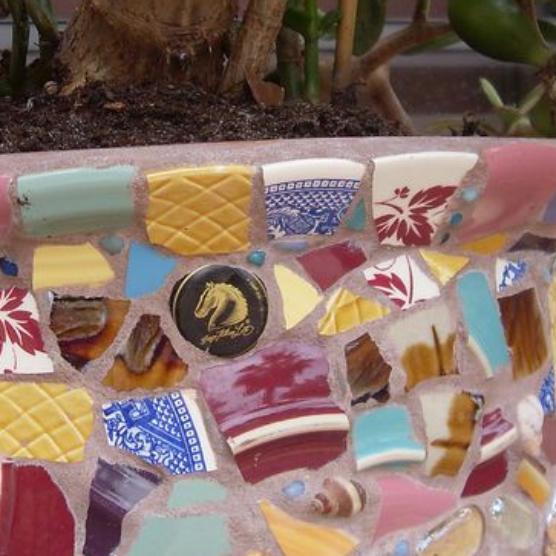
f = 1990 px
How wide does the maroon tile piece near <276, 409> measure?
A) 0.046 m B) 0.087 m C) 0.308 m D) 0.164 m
A
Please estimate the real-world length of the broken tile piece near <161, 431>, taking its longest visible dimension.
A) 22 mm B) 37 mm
B
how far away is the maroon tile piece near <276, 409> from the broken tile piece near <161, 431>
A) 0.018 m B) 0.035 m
B
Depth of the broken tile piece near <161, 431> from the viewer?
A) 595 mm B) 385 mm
A
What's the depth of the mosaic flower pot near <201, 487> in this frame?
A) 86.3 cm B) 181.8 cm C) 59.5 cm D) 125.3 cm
C
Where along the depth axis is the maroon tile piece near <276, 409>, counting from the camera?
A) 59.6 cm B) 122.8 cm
A
